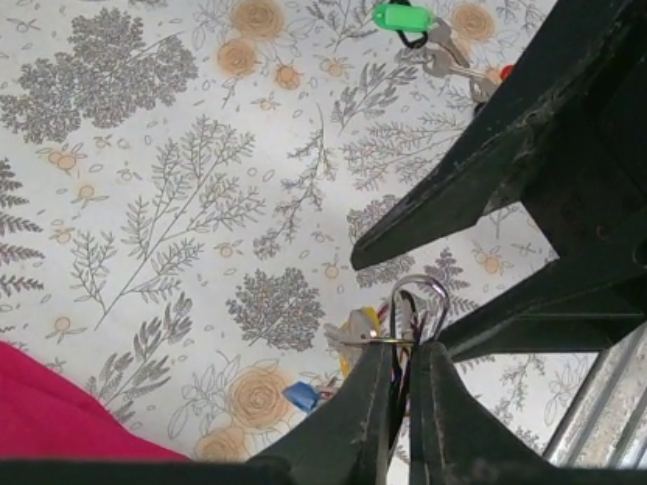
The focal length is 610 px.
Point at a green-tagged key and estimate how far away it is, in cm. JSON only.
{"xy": [408, 19], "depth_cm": 49.4}
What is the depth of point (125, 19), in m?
0.43
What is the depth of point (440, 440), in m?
0.08
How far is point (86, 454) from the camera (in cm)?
33.5
